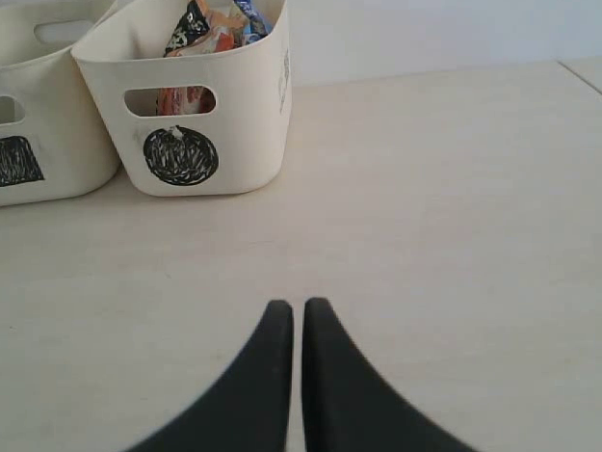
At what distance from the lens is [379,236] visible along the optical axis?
15.82 inches

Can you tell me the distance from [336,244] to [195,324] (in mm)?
131

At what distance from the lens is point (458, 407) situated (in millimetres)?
281

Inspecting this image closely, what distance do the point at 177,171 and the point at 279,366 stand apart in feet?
1.268

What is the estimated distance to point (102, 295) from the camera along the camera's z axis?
38.3cm

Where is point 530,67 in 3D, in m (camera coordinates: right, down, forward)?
(0.308, -0.213, 0.634)

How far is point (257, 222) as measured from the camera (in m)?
0.435

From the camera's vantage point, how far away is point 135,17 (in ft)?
1.720

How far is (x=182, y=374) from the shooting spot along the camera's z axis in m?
0.318

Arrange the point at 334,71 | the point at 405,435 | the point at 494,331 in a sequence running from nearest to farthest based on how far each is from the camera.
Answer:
the point at 405,435, the point at 494,331, the point at 334,71

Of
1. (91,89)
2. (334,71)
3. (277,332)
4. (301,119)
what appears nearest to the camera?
(277,332)

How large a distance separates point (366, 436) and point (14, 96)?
45.2 centimetres

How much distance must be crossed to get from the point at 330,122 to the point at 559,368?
0.370 m

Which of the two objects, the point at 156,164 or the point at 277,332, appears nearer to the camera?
the point at 277,332

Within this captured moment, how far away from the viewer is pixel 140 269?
403 mm

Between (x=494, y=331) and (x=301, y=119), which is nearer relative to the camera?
(x=494, y=331)

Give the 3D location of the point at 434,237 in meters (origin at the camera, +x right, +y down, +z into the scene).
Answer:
(0.111, 0.009, 0.393)

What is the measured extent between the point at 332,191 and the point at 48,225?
27.8cm

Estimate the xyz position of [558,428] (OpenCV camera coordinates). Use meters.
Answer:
(0.140, 0.110, 0.265)

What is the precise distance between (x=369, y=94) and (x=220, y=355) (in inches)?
16.61

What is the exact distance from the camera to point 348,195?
1.485 ft

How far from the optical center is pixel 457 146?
0.501 m
